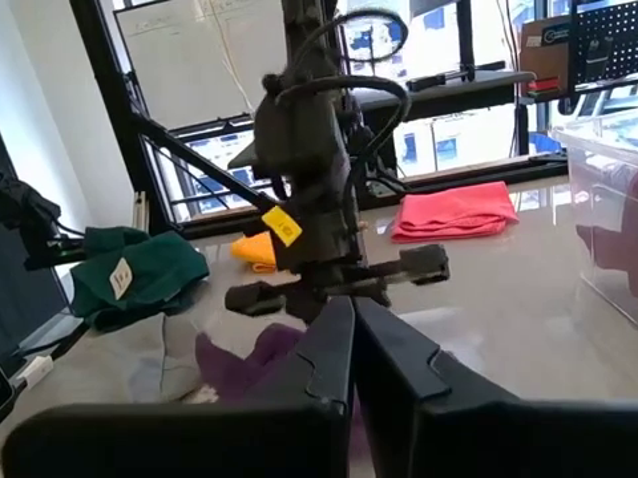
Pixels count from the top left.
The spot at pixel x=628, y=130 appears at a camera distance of 14.6 in.
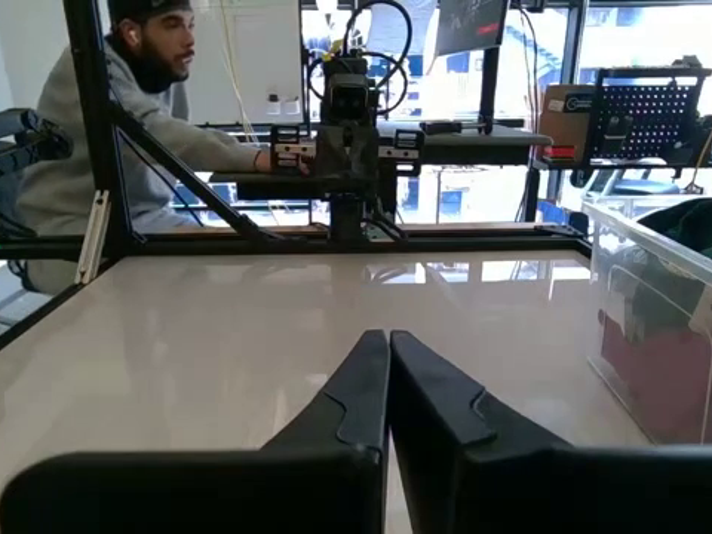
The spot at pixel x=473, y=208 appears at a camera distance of 127.4 in.
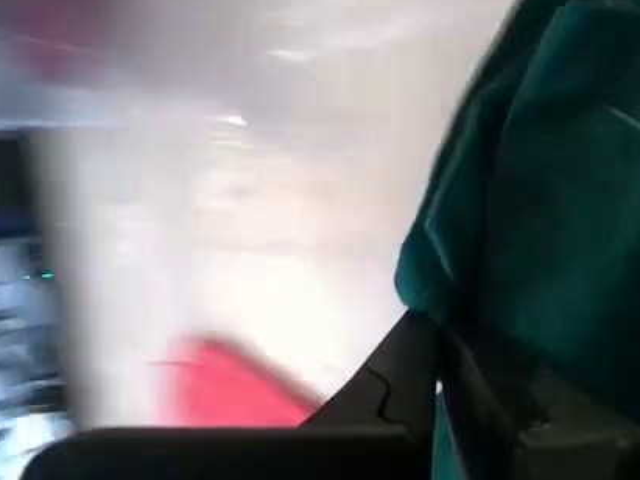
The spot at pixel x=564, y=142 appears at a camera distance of 4.1 in.
